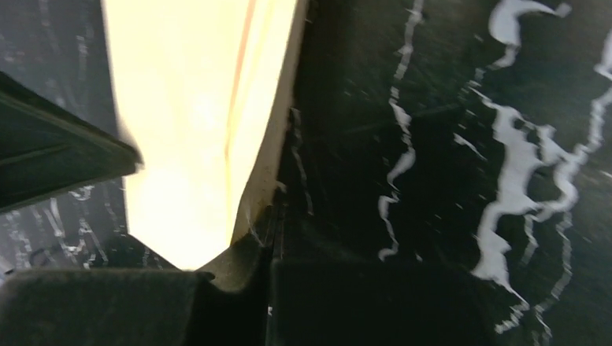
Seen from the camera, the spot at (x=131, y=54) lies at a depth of 16.7 centimeters.
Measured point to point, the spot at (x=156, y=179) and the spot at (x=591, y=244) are 19.9 centimeters apart.
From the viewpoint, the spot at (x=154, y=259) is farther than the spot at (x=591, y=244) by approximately 13.8 centimeters.
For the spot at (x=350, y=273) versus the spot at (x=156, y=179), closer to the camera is the spot at (x=350, y=273).
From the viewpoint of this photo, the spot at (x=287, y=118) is 13.9 centimeters away.
